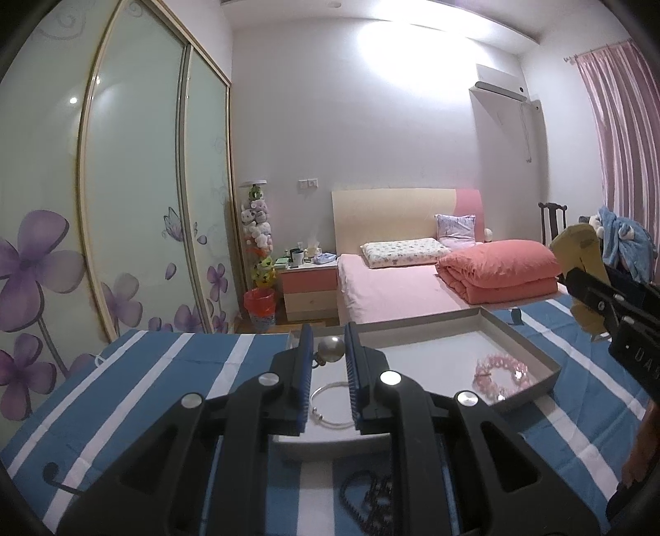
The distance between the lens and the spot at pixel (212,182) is 65.3 in.
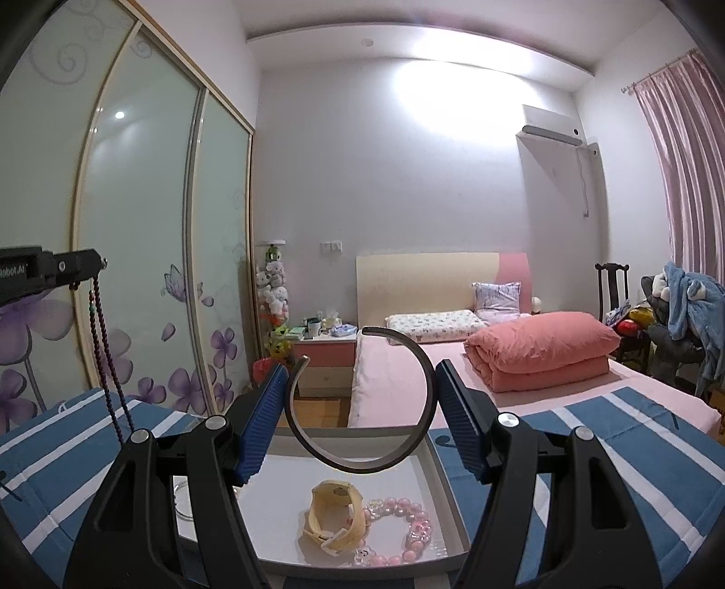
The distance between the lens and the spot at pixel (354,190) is 83.7 in.
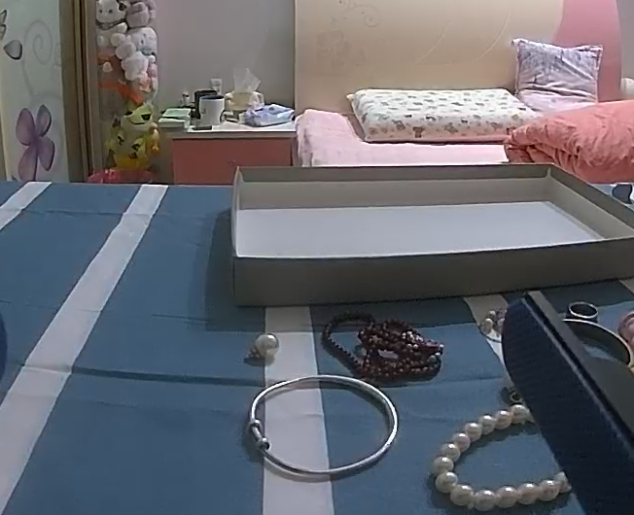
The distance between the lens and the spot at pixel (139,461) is 9.5 in.
